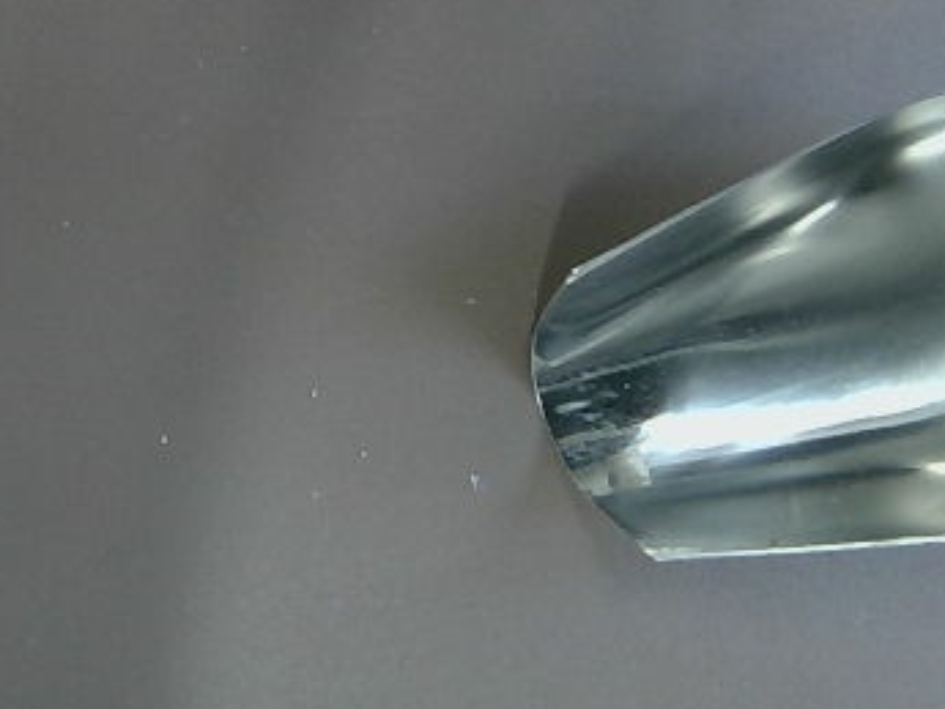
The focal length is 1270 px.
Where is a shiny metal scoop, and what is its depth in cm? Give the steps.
Position in the image: (894, 329)
Edges: (876, 120), (909, 543)
Apparent size = sqrt((909 - 876)^2 + (543 - 120)^2) = 424 px
Physical size: about 9.6 cm
Distance = focal length * physical size / apparent size = 1270 * 9.6 / 424 = 28.8 cm
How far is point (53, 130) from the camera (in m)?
0.30
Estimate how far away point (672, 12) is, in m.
0.31
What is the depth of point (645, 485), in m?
0.30
